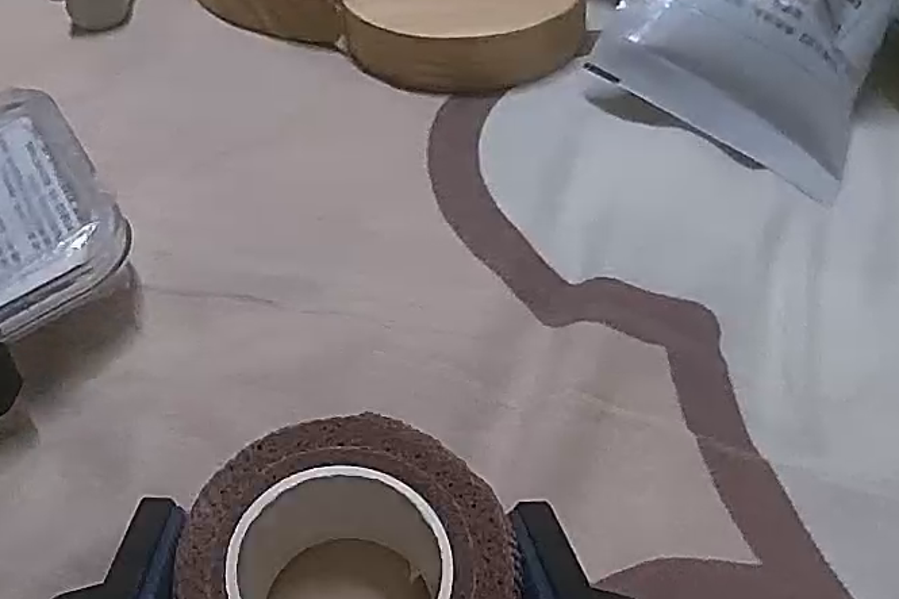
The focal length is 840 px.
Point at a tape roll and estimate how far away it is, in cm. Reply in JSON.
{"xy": [322, 480], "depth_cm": 10.9}
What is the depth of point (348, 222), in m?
0.174
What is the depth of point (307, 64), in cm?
21.2
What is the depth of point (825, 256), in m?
0.159
